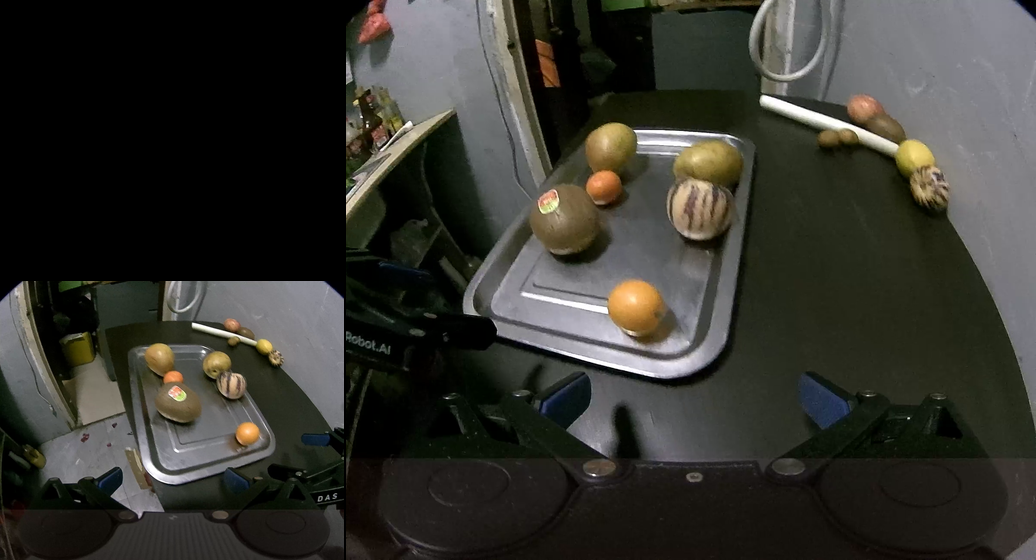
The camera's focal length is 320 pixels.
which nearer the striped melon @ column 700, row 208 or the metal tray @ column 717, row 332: The metal tray.
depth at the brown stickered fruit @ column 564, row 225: 22.8 cm.
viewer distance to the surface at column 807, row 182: 32.2 cm.
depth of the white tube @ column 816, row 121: 39.8 cm.
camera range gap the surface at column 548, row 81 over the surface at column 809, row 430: 105.9 cm.
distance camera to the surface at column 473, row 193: 95.1 cm.
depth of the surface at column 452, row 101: 65.5 cm.
